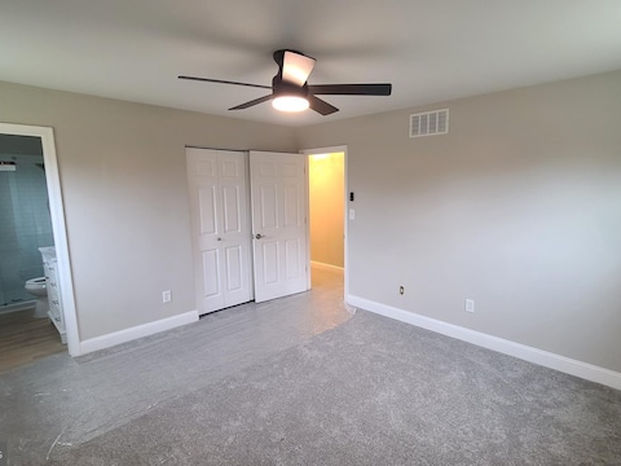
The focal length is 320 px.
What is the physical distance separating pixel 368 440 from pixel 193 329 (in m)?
2.48

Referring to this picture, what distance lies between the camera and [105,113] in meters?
3.30

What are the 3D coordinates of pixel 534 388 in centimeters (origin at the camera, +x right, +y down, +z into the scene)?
(177, 123, 236)

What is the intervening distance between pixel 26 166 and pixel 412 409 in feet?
18.3

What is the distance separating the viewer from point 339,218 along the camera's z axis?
5.97 metres

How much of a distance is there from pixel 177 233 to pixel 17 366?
1.73 metres

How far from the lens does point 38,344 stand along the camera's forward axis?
359 centimetres

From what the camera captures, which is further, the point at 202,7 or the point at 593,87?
the point at 593,87

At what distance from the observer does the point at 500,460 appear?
1766 mm

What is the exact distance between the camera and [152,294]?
373 centimetres

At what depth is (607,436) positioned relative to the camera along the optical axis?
72.7 inches

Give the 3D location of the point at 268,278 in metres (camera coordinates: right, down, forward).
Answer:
(-0.57, 0.65, 4.67)

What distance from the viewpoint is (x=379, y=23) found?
167 centimetres

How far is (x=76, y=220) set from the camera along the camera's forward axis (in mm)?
3246

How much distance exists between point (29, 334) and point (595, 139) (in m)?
5.73

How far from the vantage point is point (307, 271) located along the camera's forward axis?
16.6ft

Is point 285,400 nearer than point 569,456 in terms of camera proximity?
No

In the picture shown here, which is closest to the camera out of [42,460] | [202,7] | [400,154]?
[202,7]

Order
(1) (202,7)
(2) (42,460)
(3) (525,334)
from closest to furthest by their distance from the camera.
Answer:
(1) (202,7), (2) (42,460), (3) (525,334)

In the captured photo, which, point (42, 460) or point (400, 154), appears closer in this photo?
point (42, 460)

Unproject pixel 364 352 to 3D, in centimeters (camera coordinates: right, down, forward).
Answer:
(53, 115, 306)

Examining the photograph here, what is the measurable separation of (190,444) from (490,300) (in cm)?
272

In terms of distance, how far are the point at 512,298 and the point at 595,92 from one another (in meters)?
1.80
